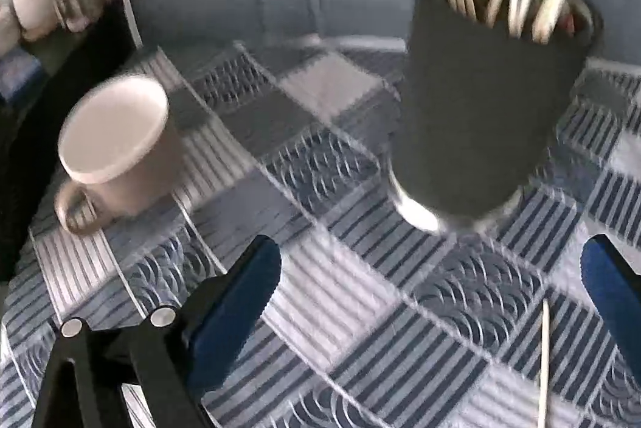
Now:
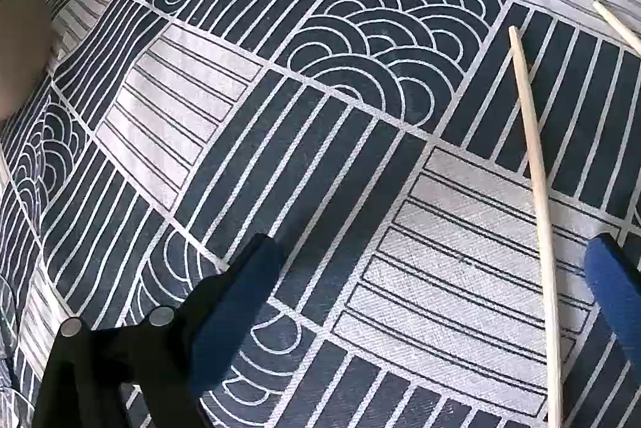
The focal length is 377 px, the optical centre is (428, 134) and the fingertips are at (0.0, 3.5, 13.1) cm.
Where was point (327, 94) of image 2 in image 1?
[437, 325]
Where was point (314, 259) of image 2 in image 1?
[422, 413]
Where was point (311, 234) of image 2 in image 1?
[423, 401]
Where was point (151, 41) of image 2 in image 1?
[301, 237]
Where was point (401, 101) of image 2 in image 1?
[480, 337]
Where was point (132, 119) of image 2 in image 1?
[288, 298]
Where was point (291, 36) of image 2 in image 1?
[417, 280]
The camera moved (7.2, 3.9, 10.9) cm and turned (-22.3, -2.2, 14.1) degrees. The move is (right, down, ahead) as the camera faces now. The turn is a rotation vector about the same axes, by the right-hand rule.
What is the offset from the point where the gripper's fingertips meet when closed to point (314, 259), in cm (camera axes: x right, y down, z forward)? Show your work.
Same point in image 1: (422, 413)
Lens distortion: too large to triangulate
Estimated depth: about 11.4 cm
Right of the camera: about -3.7 cm
Down from the camera: about 4.1 cm
Offset = (right, down, depth) - fingertips = (-3.7, 4.1, 11.4) - (0.0, 3.5, 13.1) = (-3.7, 0.6, -1.7) cm
Would closing now pinch that exact spot? maybe
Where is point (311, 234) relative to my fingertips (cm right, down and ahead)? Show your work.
Same point in image 1: (423, 401)
Lens distortion: too large to triangulate
Estimated depth: about 11.7 cm
Right of the camera: about -3.9 cm
Down from the camera: about 3.3 cm
Offset = (right, down, depth) - fingertips = (-3.9, 3.3, 11.7) - (0.0, 3.5, 13.1) = (-3.9, -0.2, -1.4) cm
Would closing now pinch that exact spot? maybe
